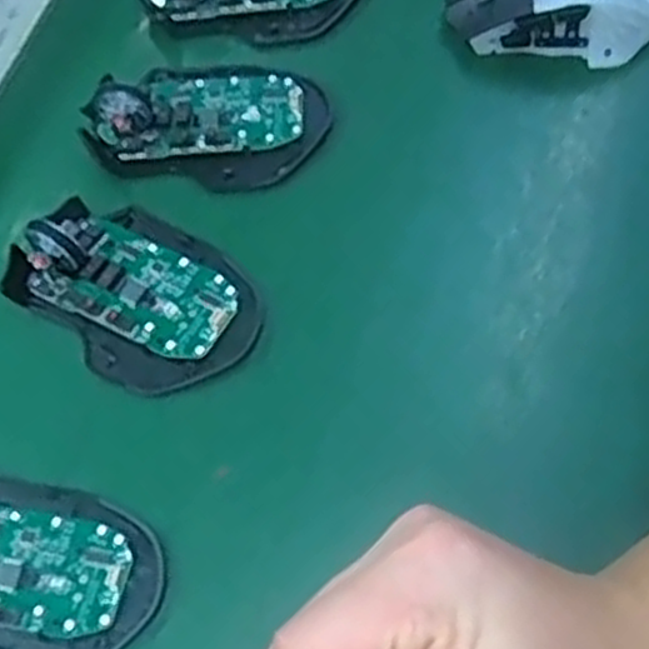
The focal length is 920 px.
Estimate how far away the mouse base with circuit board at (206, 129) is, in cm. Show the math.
Opposite edges: (82, 129), (331, 129)
Actual size ≈ 12.2 cm
Size in the image = 331 - 82 = 249 px
Distance from the camera = focal length × actual size / size in the image = 920 × 12.2 / 249 = 45.1 cm
